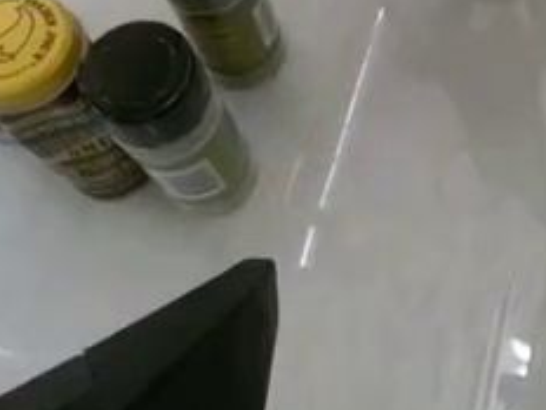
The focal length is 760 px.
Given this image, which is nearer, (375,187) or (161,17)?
(375,187)

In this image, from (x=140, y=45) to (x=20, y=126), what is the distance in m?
0.062

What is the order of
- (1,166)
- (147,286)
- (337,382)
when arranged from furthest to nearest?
(1,166) → (147,286) → (337,382)

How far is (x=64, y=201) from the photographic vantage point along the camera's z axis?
1.326ft

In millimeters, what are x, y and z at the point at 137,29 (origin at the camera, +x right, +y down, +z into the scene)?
(-50, -67, 302)

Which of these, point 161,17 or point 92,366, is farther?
point 161,17

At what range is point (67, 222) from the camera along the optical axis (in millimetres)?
400

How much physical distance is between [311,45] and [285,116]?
43mm

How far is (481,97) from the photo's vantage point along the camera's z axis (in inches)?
14.88

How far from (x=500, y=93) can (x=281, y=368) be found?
17.3cm

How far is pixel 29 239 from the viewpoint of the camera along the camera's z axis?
0.401m

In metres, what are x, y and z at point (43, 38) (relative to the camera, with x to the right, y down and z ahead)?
(-0.084, -0.063, 0.302)

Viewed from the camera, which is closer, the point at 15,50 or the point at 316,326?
the point at 15,50

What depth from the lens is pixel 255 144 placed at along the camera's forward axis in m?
0.394

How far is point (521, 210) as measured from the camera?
0.354m

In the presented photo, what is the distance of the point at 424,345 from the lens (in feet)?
1.126

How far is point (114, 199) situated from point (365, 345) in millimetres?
145

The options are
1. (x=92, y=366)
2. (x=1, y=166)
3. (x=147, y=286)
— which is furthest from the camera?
(x=1, y=166)

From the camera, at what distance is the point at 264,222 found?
37.9 cm

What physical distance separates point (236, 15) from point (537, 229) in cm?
17.2

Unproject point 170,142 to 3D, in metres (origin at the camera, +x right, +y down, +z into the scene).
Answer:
(-0.038, -0.025, 0.309)

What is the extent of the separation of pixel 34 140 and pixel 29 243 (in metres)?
0.079

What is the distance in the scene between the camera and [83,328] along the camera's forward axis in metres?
0.380
